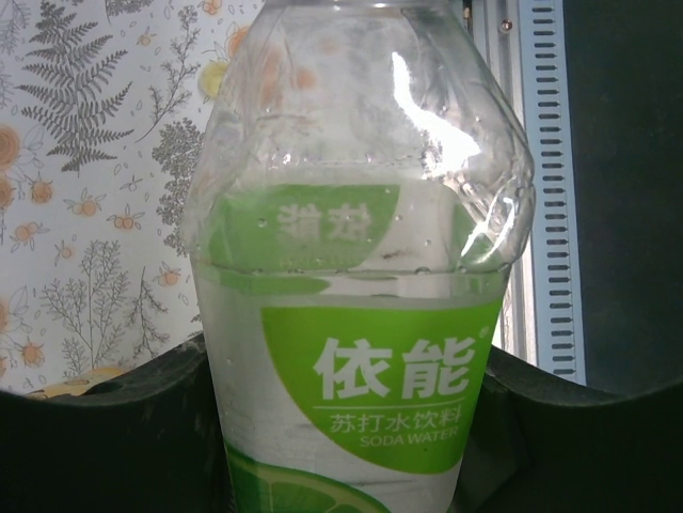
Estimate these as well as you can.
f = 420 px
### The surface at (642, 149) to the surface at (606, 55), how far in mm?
90

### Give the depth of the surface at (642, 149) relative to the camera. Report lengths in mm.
365

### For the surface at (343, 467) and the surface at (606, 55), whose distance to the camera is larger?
surface at (606, 55)

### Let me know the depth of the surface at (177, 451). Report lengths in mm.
71

